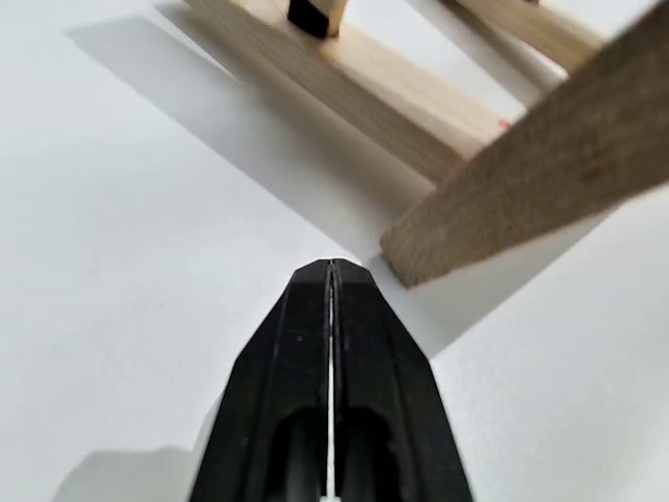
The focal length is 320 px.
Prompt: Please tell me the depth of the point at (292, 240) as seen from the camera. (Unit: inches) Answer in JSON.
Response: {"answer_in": 5.2}

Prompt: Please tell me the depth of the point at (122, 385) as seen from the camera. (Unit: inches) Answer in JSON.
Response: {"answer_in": 4.0}

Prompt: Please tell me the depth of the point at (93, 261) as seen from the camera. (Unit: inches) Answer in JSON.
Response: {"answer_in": 4.6}

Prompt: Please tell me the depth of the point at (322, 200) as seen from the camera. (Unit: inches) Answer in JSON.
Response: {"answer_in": 5.7}

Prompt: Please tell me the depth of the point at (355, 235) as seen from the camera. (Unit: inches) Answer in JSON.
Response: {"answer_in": 5.4}

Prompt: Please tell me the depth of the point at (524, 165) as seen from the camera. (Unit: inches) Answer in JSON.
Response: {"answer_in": 3.1}

